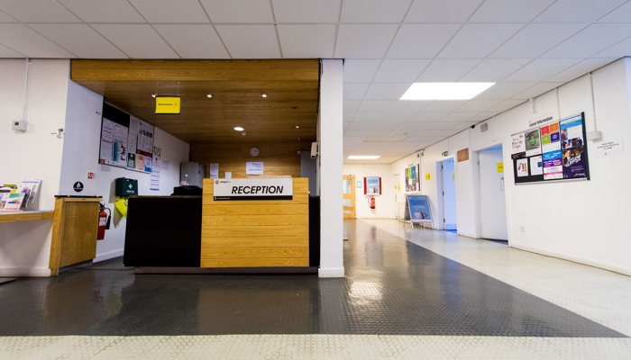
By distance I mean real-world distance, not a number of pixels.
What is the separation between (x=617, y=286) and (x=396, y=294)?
2429mm

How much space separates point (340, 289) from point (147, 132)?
4913mm

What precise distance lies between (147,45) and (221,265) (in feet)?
9.29

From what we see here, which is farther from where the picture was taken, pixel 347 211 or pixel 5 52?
pixel 347 211

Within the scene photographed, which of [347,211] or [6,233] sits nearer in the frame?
[6,233]

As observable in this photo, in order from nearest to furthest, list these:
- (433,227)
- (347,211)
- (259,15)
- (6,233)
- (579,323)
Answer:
(579,323) → (259,15) → (6,233) → (433,227) → (347,211)

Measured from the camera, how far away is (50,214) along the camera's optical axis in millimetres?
3092

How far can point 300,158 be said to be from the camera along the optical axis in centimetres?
708

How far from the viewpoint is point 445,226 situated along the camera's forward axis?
7914 millimetres

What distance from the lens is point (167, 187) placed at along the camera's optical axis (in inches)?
226

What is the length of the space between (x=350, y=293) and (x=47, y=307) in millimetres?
2679

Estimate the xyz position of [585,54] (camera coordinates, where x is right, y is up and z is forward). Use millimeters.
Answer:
(3361, 1565, 3102)

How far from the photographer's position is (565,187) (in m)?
3.85

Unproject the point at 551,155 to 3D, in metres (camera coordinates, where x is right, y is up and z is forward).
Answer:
(3.84, 0.40, 4.06)

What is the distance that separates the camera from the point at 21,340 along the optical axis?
162cm

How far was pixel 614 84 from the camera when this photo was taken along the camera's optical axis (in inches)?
128

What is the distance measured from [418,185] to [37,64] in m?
9.55

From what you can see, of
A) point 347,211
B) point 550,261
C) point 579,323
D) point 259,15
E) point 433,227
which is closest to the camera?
point 579,323

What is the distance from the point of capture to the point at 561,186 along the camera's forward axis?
392cm

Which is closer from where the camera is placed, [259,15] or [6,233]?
[259,15]

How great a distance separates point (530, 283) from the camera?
277 centimetres

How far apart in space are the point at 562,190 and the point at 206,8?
5.46 metres

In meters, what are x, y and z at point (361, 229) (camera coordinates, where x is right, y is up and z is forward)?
(1.44, -1.52, 7.70)
